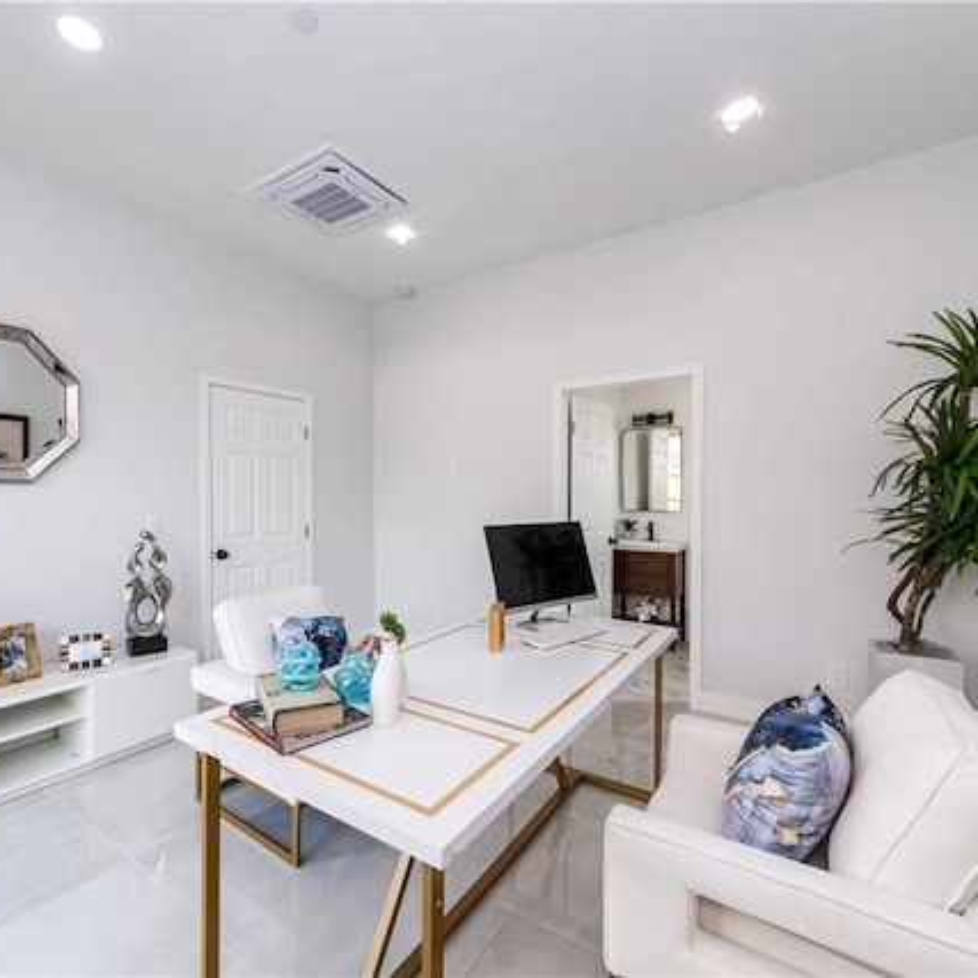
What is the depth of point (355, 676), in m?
1.510
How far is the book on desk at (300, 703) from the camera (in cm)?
130.2
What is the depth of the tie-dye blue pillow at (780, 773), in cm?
110.4
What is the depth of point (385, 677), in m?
1.369
